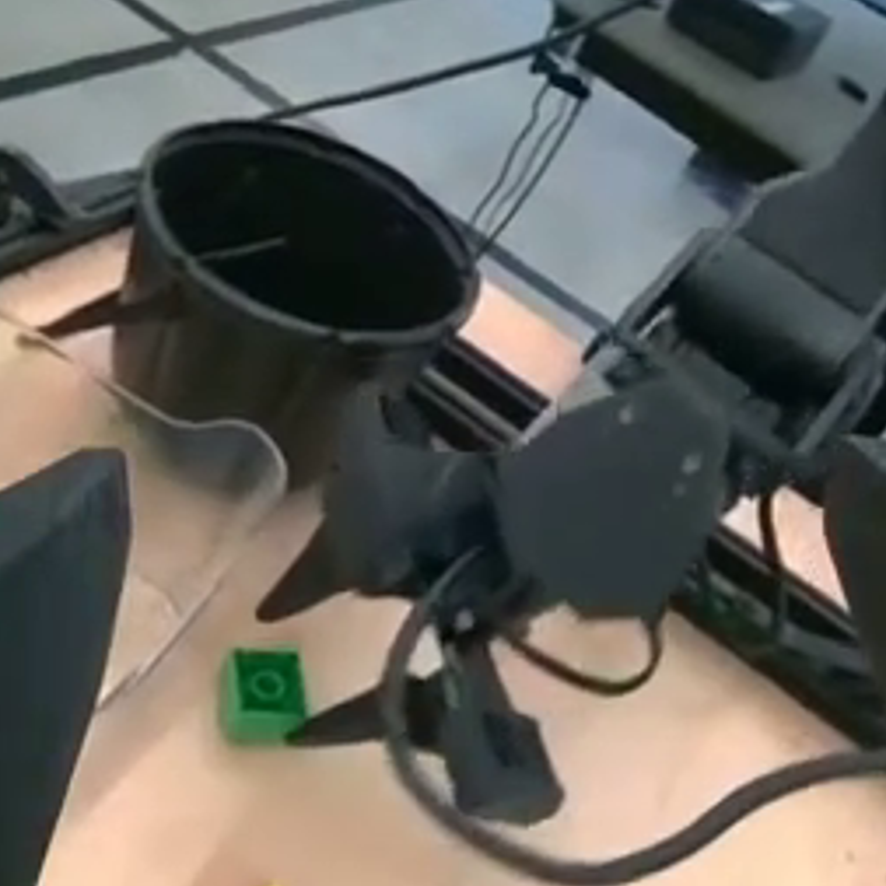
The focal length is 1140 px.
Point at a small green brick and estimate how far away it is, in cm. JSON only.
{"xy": [264, 677], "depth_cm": 48.1}
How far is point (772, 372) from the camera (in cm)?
38.9
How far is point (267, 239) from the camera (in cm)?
64.1
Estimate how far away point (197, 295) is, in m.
0.49
